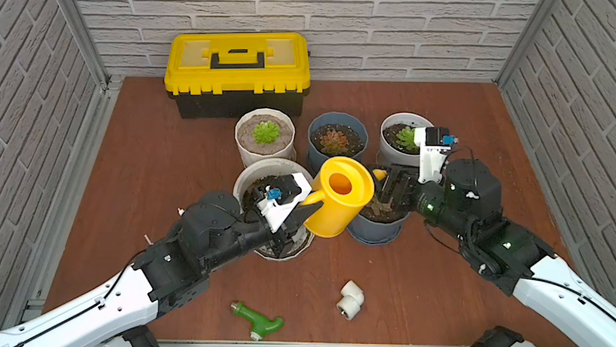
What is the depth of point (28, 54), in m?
0.903
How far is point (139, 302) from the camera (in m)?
0.503
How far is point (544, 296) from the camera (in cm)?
50.1
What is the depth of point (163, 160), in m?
1.056
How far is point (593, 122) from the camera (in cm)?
90.4
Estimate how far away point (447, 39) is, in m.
1.160
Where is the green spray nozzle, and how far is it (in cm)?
(261, 327), 79.9 cm
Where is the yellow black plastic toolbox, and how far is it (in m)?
(209, 75), 1.017 m
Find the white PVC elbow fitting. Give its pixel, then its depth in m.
(352, 298), 0.821 m
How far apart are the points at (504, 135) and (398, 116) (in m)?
0.338
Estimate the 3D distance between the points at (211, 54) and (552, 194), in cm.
91.8
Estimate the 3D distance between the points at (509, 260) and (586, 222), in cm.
55.5
